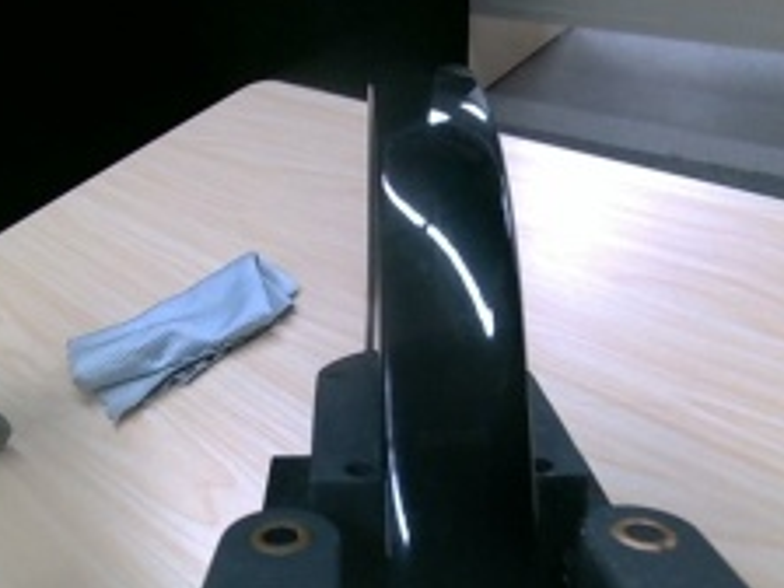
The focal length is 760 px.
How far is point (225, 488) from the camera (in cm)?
37.4
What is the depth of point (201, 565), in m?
0.344
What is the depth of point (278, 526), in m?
0.075
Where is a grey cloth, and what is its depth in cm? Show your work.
Pixel: (159, 348)
Endpoints: (81, 387), (286, 274)
Size in the image = √((286 - 81)² + (387 - 274)²) = 234 px
True size ≈ 14.1 cm
Distance from the camera = focal length · true size / size in the image = 760 · 14.1 / 234 = 45.8 cm
